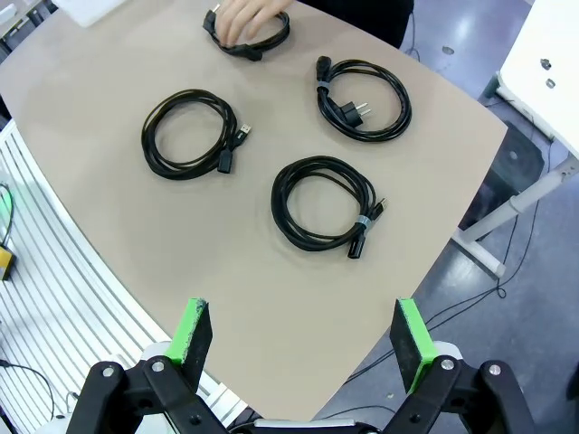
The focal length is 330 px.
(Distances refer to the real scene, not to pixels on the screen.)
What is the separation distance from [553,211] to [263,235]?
5.446 feet

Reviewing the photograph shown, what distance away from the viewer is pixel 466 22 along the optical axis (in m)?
1.754

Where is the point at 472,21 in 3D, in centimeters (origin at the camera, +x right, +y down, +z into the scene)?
(130.5, -145.5, 176.1)

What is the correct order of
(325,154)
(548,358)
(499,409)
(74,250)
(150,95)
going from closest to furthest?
(499,409), (325,154), (150,95), (74,250), (548,358)

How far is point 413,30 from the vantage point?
1.719m

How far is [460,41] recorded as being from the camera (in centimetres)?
168.9

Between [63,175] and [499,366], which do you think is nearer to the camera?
[499,366]

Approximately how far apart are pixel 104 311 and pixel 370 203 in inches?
20.45

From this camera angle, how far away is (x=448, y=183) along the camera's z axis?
43.9 centimetres

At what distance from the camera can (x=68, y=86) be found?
0.542m

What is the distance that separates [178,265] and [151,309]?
72mm

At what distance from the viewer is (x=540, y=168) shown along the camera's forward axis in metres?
0.948

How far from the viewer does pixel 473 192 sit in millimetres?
434

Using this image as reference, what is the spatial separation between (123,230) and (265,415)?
0.324 meters

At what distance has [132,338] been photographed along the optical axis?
1.732ft

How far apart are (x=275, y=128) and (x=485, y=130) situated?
1.148 feet

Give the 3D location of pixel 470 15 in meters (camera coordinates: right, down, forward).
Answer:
(1.316, -1.521, 1.780)

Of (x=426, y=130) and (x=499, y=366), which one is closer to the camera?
(x=499, y=366)

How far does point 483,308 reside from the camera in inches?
47.26

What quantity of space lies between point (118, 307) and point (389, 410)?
110.4 cm

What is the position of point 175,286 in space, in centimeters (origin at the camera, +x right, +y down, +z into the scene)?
(-15.4, 8.3, 41.0)

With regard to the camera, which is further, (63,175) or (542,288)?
(542,288)

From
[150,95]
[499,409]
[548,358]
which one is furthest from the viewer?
[548,358]
